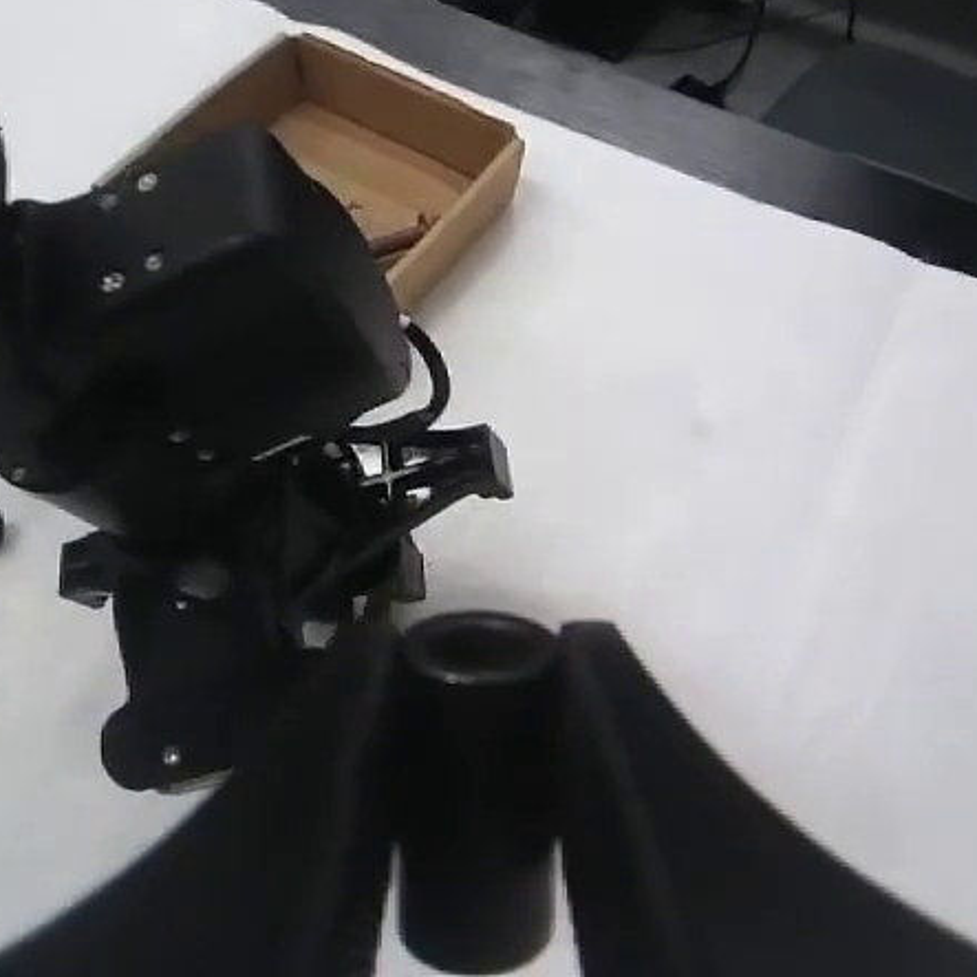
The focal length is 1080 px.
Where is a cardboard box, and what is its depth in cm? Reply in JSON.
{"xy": [484, 181], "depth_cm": 53.1}
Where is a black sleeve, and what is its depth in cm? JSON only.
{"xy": [479, 825], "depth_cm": 10.6}
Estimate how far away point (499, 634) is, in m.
0.11
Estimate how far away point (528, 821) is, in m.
0.11
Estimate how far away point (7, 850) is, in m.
0.38
